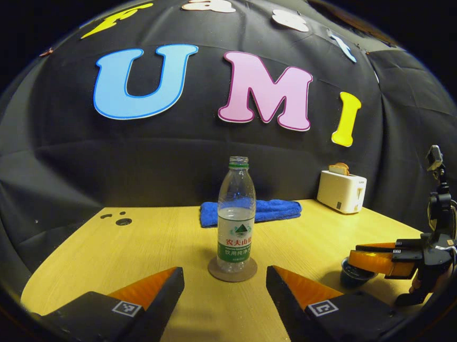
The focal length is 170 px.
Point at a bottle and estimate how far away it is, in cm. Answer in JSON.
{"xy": [238, 191], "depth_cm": 24.3}
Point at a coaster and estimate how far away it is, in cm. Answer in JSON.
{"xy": [228, 277], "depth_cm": 27.0}
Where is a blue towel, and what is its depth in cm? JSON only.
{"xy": [275, 209], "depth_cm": 54.5}
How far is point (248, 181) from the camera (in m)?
0.25
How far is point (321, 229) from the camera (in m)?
0.45
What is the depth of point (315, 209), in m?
0.62
